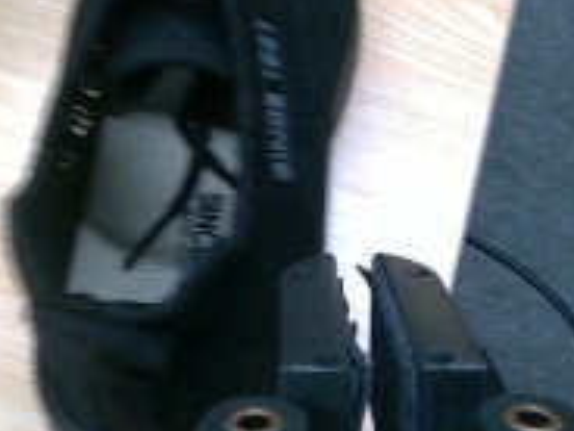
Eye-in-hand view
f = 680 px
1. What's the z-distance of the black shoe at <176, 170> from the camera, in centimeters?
24.5
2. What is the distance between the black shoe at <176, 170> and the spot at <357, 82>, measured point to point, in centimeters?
8.1
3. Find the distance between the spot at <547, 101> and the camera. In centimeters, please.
106.7
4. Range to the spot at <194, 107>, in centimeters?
25.3
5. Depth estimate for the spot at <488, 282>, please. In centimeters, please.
93.3
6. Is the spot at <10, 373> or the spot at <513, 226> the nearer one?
spot at <10, 373>
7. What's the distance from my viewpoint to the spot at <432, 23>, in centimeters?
28.8
